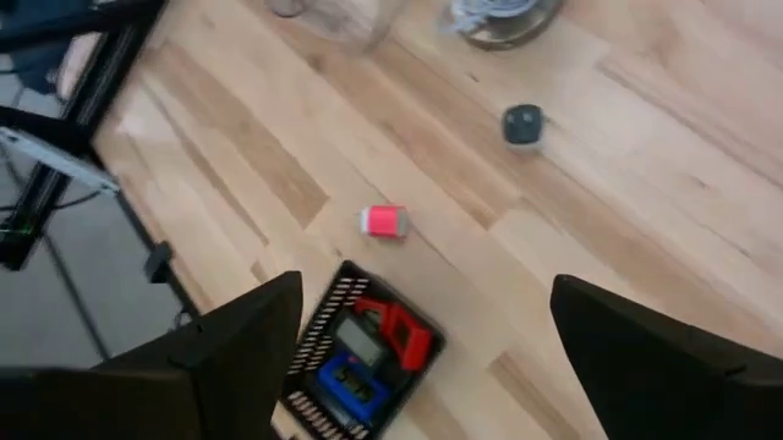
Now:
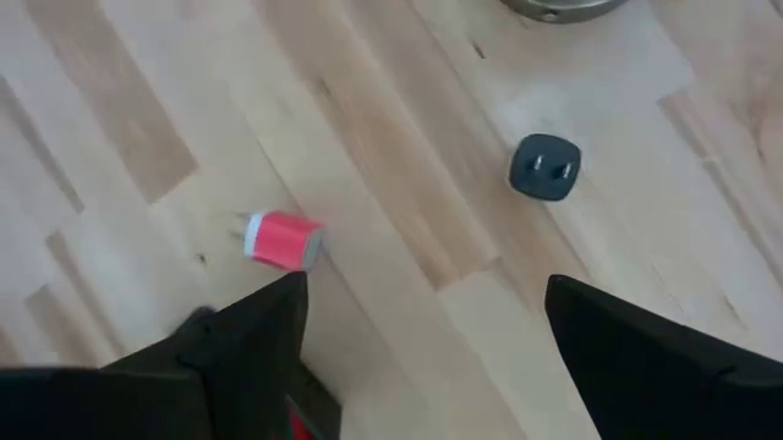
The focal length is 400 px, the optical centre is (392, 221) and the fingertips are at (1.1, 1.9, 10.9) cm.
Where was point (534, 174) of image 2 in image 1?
[515, 128]
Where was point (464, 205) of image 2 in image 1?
[489, 169]
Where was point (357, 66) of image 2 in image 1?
[404, 108]
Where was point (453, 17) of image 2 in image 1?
[452, 65]
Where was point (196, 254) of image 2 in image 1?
[335, 251]
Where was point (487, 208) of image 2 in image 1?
[504, 166]
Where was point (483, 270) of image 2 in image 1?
[514, 208]
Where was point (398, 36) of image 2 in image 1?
[424, 85]
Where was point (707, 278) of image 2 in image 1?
[672, 166]
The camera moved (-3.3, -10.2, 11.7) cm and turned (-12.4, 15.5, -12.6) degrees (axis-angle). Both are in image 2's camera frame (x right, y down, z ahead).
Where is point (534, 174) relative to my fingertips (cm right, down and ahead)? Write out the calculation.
In image 1: (515, 128)
Lens distortion: small
With the camera's turn undone = (515, 128) rotated by (12.4, -15.5, 12.6) degrees = (435, 57)
Shift in y = 57 - 174 = -117 px
Pixels from centre = 57 - 221 = -164 px
Depth = (focal length * move down - pixels from centre * move ahead) / shift = (400 * (-10.2) - (-164) * 11.7) / (-117) = (-4080 - (-1918.8)) / (-117) = -2161.2 / (-117) = 18.5 cm
Right of the camera = (x - centre x) * depth / focal length = (534 - 392) * 18.5 / 400 = 6.6 cm
Down from the camera = (y - centre y) * depth / focal length = (174 - 221) * 18.5 / 400 = -2.2 cm
Offset = (right, down, depth) - fingertips = (6.6, -2.2, 18.5) - (1.1, 1.9, 10.9) = (5.5, -4.1, 7.6) cm
If I closed now, would that point be between the fingertips? no
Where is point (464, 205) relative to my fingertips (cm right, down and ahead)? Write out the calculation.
In image 1: (489, 169)
Lens distortion: small
With the camera's turn undone = (489, 169) rotated by (12.4, -15.5, 12.6) degrees = (400, 92)
Shift in y = 92 - 205 = -113 px
Pixels from centre = 92 - 221 = -129 px
Depth = (focal length * move down - pixels from centre * move ahead) / shift = (400 * (-10.2) - (-129) * 11.7) / (-113) = (-4080 - (-1509.3)) / (-113) = -2570.7 / (-113) = 22.7 cm
Right of the camera = (x - centre x) * depth / focal length = (464 - 392) * 22.7 / 400 = 4.1 cm
Down from the camera = (y - centre y) * depth / focal length = (205 - 221) * 22.7 / 400 = -0.9 cm
Offset = (right, down, depth) - fingertips = (4.1, -0.9, 22.7) - (1.1, 1.9, 10.9) = (3.0, -2.8, 11.8) cm
If I closed now, would that point be between the fingertips? no
